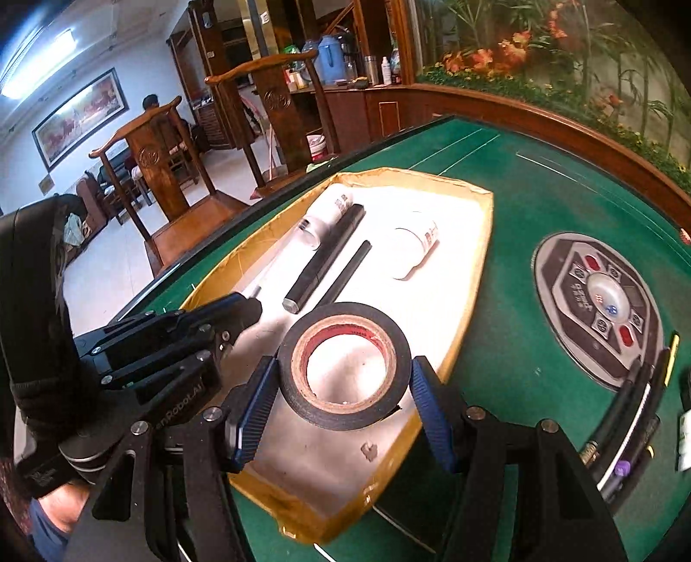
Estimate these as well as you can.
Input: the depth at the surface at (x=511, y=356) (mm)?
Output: about 160 millimeters
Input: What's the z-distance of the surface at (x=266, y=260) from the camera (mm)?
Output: about 246 millimeters
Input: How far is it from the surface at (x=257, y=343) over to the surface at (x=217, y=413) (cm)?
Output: about 12.3 centimeters
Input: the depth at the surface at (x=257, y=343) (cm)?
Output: about 19.5 centimeters
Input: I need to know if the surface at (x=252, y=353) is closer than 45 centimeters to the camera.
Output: yes
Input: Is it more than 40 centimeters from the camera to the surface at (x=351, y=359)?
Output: no
